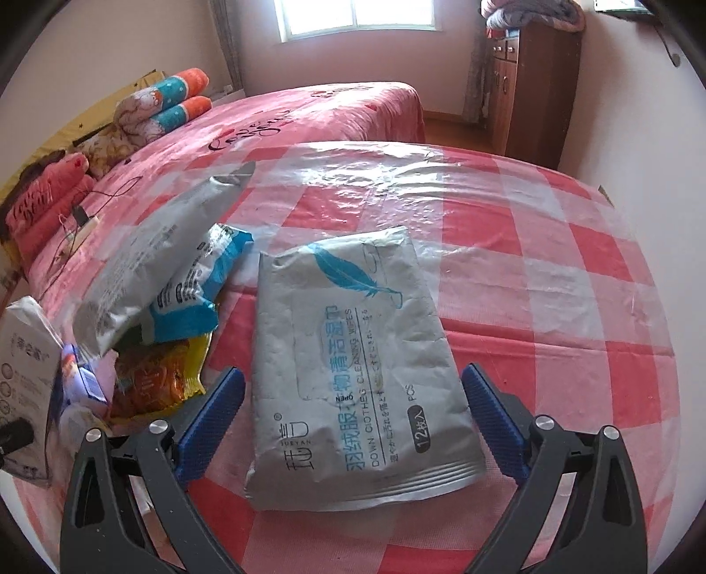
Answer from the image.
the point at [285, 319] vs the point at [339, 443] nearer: the point at [339, 443]
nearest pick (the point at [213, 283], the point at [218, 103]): the point at [213, 283]
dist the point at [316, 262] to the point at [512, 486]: 13.8 cm
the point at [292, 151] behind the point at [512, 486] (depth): 19.0 cm
